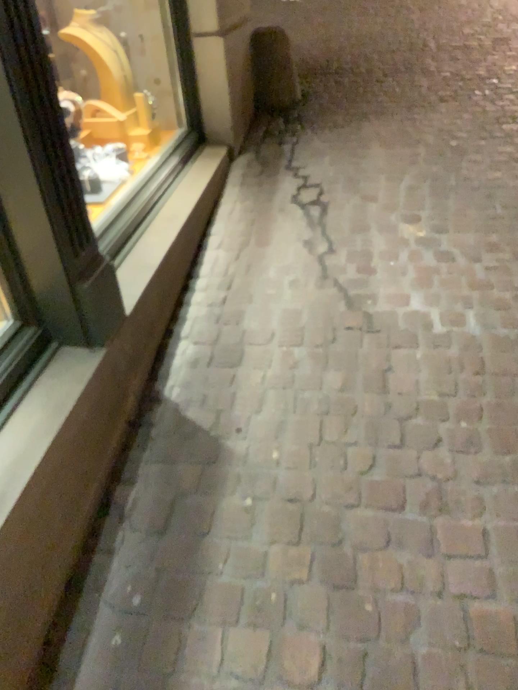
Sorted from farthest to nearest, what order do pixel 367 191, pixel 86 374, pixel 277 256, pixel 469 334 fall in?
pixel 367 191 → pixel 277 256 → pixel 469 334 → pixel 86 374

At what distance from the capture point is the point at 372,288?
216cm

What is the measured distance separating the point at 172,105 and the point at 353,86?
159cm

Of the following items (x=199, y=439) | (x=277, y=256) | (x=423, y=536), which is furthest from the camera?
(x=277, y=256)

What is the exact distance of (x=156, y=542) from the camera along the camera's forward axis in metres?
1.40

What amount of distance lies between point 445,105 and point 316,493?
304 centimetres

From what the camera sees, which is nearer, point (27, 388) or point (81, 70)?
point (27, 388)

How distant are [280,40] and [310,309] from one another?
2.35 m

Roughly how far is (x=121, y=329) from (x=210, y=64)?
1899 millimetres

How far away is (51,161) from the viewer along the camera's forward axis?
136cm

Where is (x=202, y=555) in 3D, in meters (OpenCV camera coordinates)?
(-0.13, 0.51, 1.36)

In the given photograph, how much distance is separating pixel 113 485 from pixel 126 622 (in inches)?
15.2

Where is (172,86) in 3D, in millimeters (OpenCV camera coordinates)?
(-435, -1287, 2979)

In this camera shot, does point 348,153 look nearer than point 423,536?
No

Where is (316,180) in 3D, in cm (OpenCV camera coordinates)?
(29, -79, 292)

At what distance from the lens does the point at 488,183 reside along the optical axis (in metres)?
2.75

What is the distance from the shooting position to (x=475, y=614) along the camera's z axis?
3.96ft

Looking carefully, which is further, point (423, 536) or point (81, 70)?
point (81, 70)

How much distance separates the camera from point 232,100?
308 centimetres

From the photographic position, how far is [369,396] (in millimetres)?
1713

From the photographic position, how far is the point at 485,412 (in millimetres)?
1630

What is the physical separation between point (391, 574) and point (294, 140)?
2.65 m

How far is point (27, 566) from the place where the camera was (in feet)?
3.95
